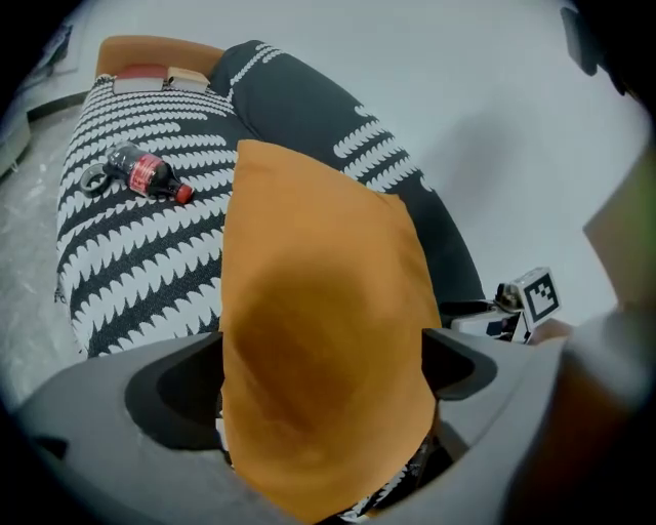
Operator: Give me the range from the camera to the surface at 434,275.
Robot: Around 397 millimetres.
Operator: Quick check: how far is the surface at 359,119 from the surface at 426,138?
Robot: Around 196 millimetres.
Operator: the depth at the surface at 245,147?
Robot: Around 189 millimetres.
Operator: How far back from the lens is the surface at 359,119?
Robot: Around 331 millimetres.
